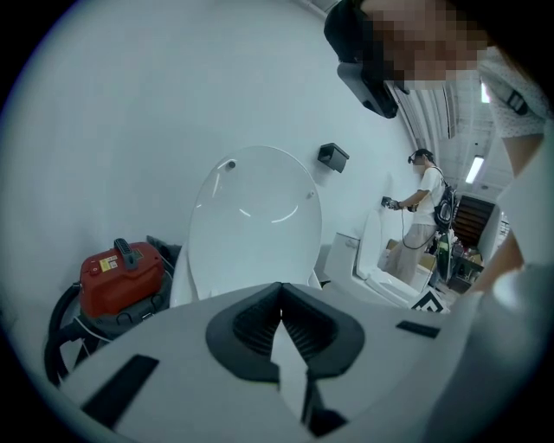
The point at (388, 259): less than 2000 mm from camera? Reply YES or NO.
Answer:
YES
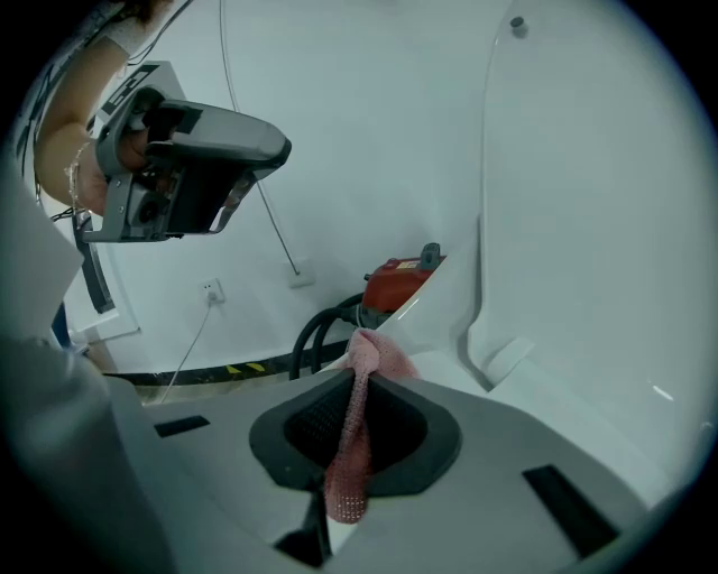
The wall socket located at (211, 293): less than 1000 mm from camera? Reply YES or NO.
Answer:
YES
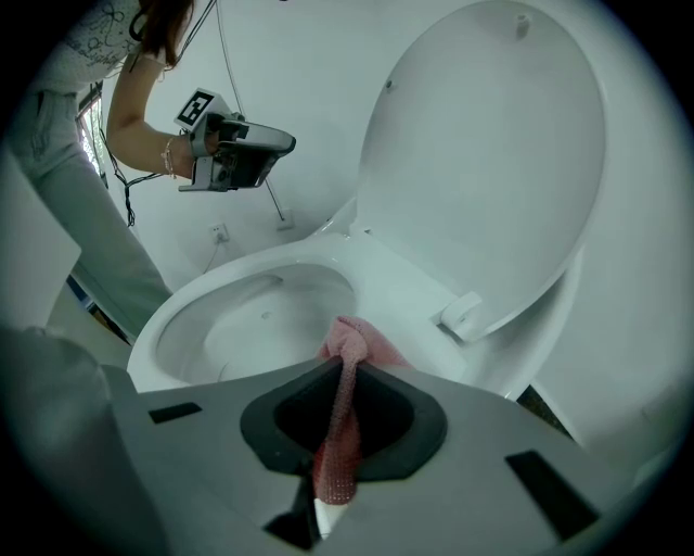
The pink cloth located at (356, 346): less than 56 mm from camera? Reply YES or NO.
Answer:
NO
